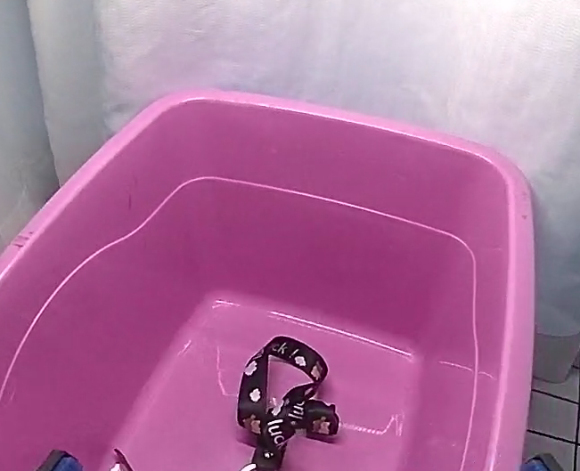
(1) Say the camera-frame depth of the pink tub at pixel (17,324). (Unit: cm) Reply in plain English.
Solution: The pink tub at pixel (17,324) has a depth from the camera of 25.5 centimeters.
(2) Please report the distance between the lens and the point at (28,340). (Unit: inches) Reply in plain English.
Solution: The depth of the point at (28,340) is 10.4 inches.
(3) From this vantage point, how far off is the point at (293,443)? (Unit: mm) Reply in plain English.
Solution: The range from the camera to the point at (293,443) is 369 millimeters.
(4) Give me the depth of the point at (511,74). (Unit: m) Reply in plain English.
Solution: In camera coordinates, the point at (511,74) has a depth of 0.285 meters.
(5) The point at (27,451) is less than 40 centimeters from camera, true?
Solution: Yes
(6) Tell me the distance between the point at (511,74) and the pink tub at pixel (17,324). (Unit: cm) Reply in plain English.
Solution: Straight-line distance, the point at (511,74) to the pink tub at pixel (17,324): 30.2 centimeters.
